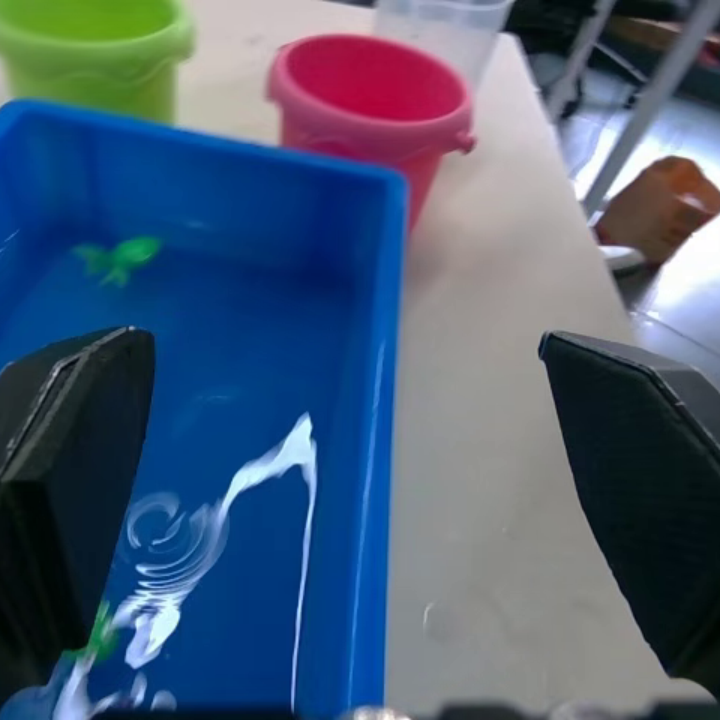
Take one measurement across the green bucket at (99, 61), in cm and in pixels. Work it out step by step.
Actual size ≈ 9.1 cm
Edge pixels: (5, 61), (180, 61)
Size in the image = 180 - 5 = 175 px
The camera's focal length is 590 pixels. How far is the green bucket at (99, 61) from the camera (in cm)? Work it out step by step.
Depth = focal length · actual size / size in the image = 590 · 9.1 / 175 = 30.7 cm
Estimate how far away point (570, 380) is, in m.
0.09
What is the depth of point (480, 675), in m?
0.21
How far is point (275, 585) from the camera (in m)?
0.21
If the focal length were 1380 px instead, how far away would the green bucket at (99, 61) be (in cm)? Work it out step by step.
Depth = focal length · actual size / size in the image = 1380 · 9.1 / 175 = 71.8 cm
